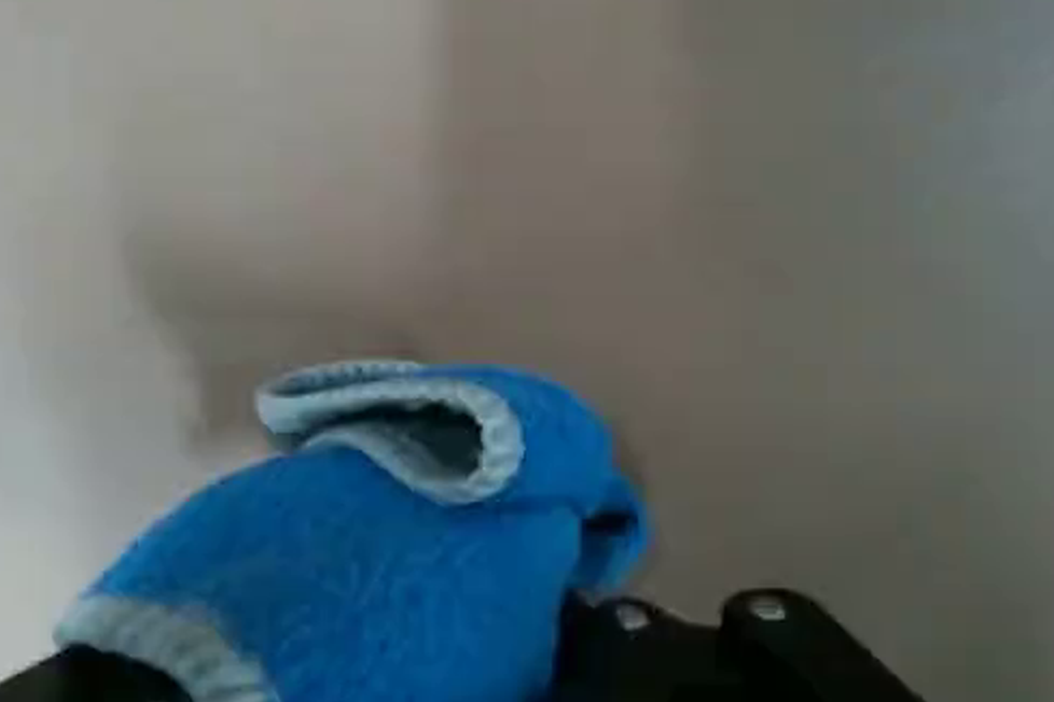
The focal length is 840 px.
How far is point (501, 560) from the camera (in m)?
0.11
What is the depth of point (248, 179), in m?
0.14
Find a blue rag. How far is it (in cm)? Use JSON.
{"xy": [350, 599], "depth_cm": 9.7}
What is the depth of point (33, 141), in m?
0.14
